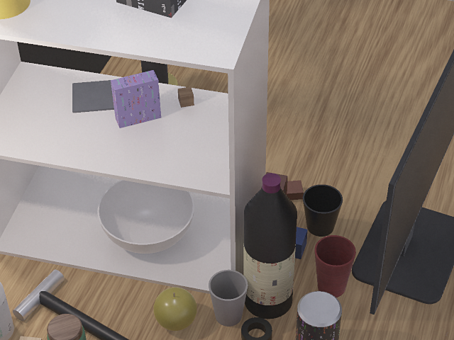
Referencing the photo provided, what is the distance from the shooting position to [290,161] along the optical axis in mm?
2061

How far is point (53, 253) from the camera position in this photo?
1.885m

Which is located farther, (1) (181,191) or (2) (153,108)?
(1) (181,191)

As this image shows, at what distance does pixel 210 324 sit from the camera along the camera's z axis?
1775mm

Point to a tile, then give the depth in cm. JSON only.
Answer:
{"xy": [92, 96], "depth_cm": 179.2}

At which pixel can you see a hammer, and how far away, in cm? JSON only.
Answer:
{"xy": [61, 307], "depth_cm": 177.5}

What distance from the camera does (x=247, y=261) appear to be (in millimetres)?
1705

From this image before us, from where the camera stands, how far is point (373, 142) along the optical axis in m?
2.098

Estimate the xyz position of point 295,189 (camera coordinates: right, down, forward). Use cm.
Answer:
(13.5, 3.9, 197.9)

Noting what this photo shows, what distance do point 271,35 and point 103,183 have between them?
1.978ft

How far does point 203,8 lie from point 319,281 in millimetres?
555

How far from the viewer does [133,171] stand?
1.663 metres

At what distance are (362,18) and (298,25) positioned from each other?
15.8 cm

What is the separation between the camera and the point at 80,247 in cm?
189.4

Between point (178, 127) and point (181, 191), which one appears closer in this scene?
point (178, 127)

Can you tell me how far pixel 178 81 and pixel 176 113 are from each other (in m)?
0.493

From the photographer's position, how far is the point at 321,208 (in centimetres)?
193.8

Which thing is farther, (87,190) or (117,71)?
(117,71)

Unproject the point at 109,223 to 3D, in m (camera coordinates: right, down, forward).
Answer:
(-0.222, 0.101, 1.897)
